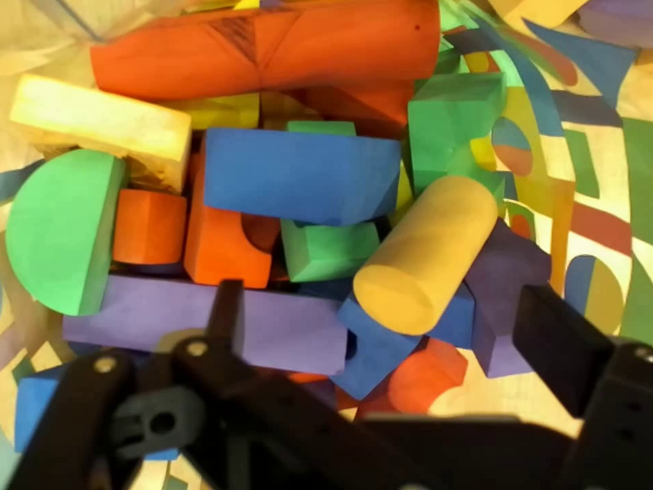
**Find the distance between the red block seen at 269,52 and the camera. I need it in inches.**
8.5

**Which one is less deep in the scene, the blue block seen at 300,175 or the flatter yellow block seen at 225,112?**
blue block

**Report the depth value at the yellow cylinder block seen at 430,252. I need it in inches.**
8.5

**Between point 385,148 and point 522,400, which is further from where the shot was taken?**
point 522,400

**Checking: how far is point 229,382 from my camera right now in inches?**
3.9

**How far away from the viewer does point 60,71 sit in inches?**
8.8

**Between point 271,225 and point 17,208, which is further from where the shot was taken?**
point 271,225

**What's the depth of point 511,320 in this frame in inches?**
9.5

